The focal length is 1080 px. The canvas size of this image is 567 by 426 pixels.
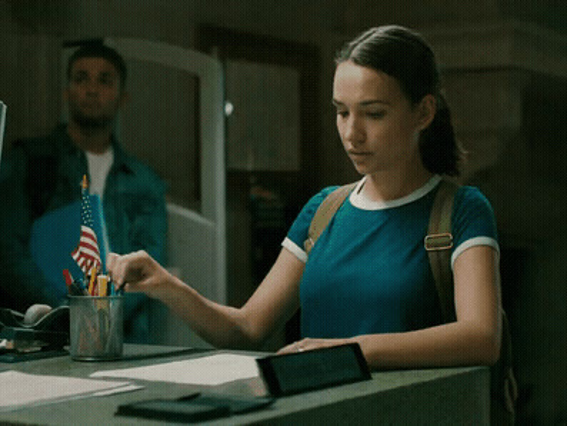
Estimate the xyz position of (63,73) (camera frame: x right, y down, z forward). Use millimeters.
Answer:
(-698, -442, 3414)

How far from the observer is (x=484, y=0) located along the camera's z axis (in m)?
4.81

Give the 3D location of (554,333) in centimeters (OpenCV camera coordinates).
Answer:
(152, 68, 606)

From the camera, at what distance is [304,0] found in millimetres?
4974

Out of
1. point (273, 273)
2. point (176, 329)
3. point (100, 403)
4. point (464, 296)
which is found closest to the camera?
point (100, 403)

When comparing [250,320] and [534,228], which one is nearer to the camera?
[250,320]

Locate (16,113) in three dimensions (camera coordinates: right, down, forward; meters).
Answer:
(-0.91, -0.34, 3.68)

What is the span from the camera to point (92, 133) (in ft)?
11.0

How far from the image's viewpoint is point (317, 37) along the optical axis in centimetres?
508

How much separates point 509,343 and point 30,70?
2.59 metres

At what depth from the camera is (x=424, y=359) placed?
1348mm

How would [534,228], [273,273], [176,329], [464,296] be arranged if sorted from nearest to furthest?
1. [464,296]
2. [273,273]
3. [176,329]
4. [534,228]

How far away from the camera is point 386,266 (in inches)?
65.0

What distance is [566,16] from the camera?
512 cm

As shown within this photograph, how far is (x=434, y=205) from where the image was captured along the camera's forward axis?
163 cm

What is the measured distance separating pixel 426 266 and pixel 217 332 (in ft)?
1.10

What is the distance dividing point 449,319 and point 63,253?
183 cm

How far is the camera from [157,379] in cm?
127

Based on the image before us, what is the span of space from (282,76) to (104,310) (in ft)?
11.5

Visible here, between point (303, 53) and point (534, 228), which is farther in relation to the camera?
point (534, 228)

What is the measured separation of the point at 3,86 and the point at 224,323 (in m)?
2.25

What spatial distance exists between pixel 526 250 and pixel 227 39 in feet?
7.76

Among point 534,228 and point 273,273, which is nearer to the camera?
point 273,273
